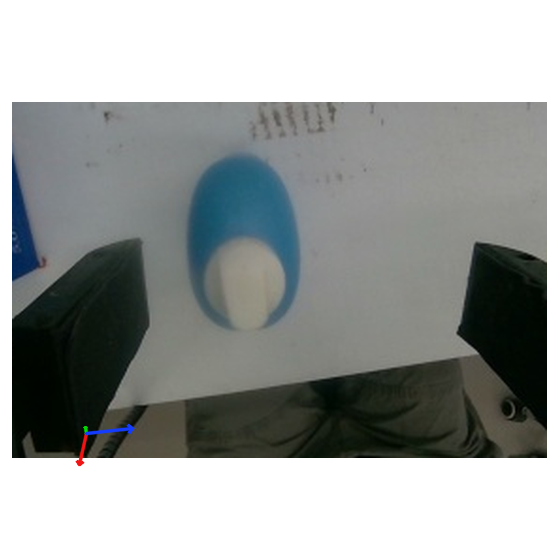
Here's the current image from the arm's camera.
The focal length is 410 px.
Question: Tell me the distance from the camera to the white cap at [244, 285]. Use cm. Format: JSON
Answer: {"estimate_cm": 15.6}

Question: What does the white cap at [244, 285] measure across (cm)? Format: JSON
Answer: {"estimate_cm": 3.3}

